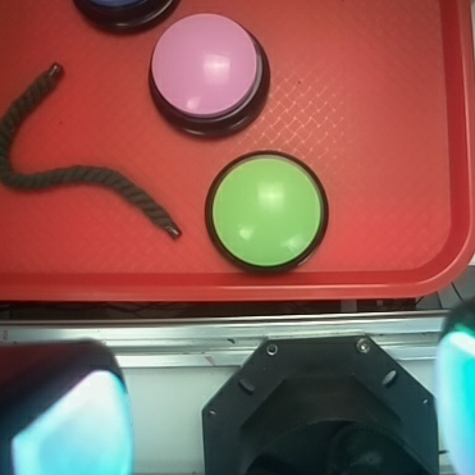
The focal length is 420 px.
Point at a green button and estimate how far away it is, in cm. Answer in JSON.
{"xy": [265, 211], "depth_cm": 27.1}
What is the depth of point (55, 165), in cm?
30.3
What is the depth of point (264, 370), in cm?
27.1
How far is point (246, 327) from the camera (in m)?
0.286
